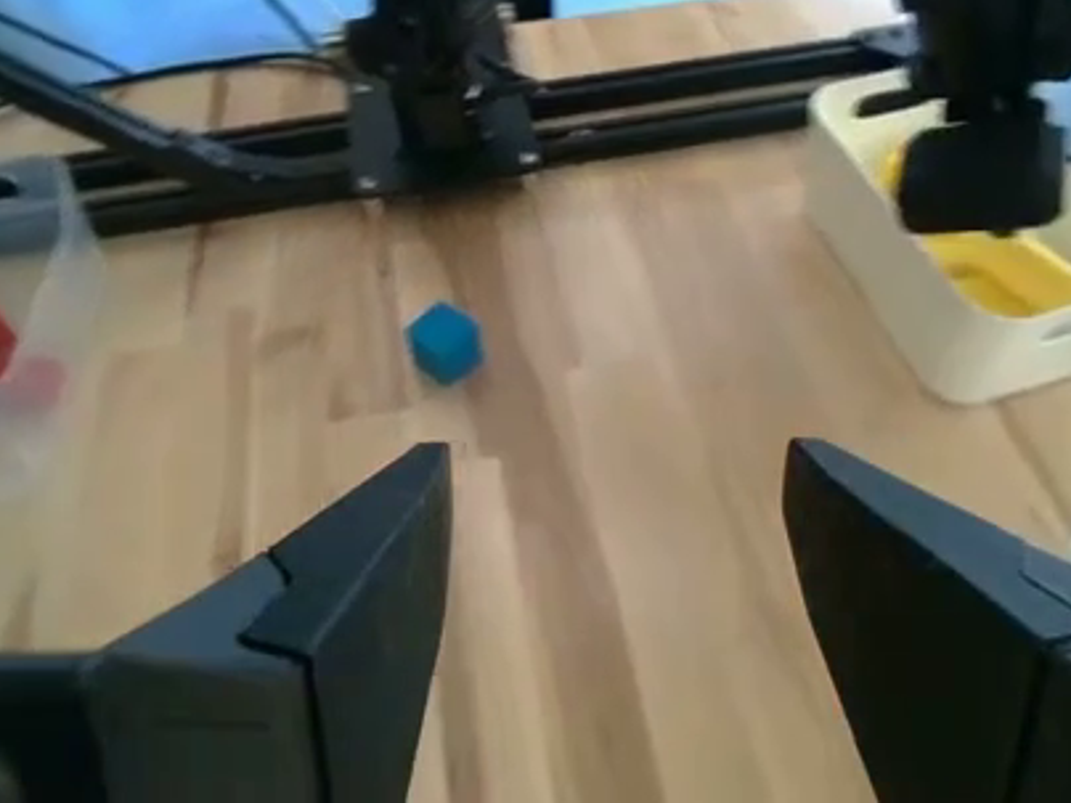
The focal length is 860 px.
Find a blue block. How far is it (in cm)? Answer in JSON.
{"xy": [444, 337], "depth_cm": 47.4}
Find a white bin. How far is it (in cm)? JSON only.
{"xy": [982, 353], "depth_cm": 42.9}
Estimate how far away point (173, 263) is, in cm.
56.2
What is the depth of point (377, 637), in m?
0.07
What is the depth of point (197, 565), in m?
0.42
